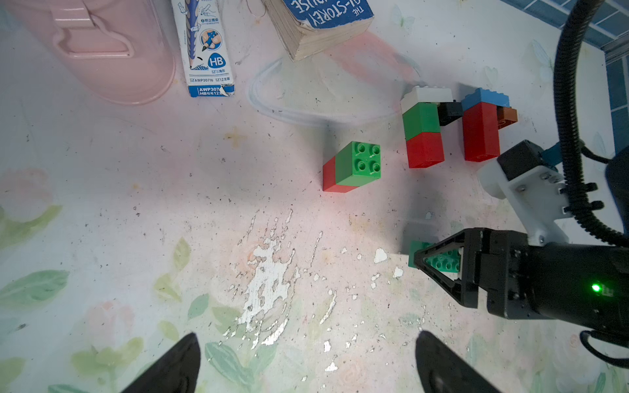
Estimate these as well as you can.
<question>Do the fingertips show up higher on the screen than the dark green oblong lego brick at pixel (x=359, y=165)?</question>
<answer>no</answer>
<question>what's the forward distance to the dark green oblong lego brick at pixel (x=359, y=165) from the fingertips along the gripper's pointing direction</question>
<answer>14.4 cm</answer>
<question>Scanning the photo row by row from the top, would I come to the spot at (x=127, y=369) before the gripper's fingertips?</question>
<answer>no</answer>
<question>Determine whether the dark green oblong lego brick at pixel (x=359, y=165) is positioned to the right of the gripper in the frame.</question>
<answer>yes</answer>
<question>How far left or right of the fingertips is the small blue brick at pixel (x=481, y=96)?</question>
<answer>right 26.6 cm</answer>
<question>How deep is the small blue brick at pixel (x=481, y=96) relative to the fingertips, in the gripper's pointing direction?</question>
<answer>31.0 cm</answer>
